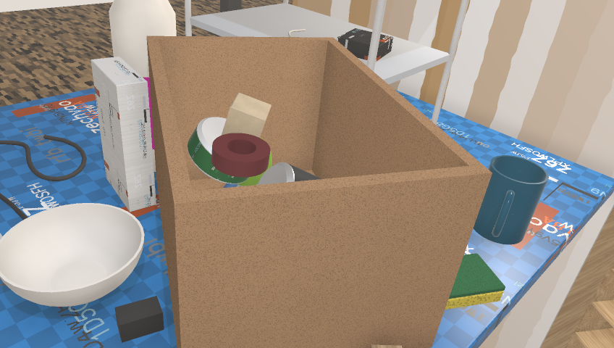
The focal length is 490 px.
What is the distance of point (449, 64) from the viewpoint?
91.4 cm

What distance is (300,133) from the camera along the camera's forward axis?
768 millimetres

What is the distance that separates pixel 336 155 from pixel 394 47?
31.4cm

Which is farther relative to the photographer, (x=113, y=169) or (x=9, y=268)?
(x=113, y=169)

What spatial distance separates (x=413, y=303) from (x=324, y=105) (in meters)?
0.35

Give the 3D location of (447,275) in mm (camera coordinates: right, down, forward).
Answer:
(134, 96, 468)

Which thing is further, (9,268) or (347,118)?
(347,118)

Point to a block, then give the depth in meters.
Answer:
(139, 318), 0.488 meters

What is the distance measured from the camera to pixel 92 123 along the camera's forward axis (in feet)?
2.88

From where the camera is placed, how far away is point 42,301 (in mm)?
480

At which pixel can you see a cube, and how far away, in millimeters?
[246,116], 552 millimeters

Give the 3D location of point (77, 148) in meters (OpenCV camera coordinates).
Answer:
(-0.370, -0.041, 0.791)

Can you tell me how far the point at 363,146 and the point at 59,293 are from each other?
0.37m

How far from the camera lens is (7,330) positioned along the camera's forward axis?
49.0 cm

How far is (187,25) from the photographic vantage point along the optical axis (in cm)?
94.5

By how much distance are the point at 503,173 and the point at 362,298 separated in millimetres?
382

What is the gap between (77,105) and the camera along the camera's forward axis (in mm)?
935

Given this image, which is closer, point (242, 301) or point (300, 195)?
point (300, 195)

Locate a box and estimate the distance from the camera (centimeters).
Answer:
[125, 131], 61.2 centimeters

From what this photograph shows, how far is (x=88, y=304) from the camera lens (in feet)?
1.74
